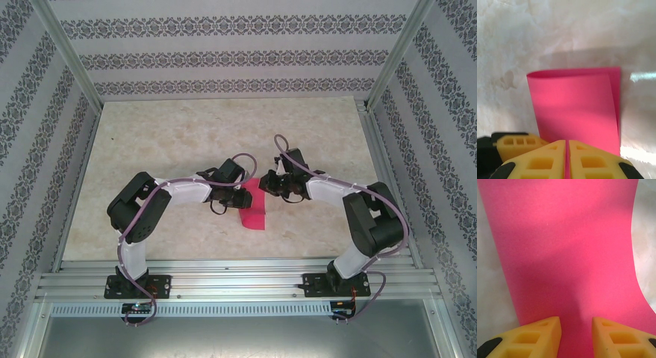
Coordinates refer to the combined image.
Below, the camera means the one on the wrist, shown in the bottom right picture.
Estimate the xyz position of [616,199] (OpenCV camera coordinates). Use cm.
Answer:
(3.4, -4.8, 10.0)

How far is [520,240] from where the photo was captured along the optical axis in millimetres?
78

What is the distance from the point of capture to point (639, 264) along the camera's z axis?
0.118 metres

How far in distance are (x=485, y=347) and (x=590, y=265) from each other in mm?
71

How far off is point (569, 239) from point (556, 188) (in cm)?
2.9

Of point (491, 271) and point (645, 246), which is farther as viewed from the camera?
point (645, 246)

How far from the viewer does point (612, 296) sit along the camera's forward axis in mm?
111

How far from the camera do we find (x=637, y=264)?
117 millimetres

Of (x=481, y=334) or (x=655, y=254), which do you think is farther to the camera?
(x=655, y=254)

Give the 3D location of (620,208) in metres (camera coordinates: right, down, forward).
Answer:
(0.038, -0.043, 0.102)

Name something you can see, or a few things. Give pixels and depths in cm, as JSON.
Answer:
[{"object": "pink paper", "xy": [569, 254], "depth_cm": 9.1}]

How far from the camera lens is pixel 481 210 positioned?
0.229ft

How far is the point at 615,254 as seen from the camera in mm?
106

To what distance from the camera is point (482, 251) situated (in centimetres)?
7.2

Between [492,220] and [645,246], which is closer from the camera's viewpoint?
[492,220]

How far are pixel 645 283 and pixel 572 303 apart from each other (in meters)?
0.072

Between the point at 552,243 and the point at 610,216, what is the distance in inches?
1.84

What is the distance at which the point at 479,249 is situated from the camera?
2.82 inches
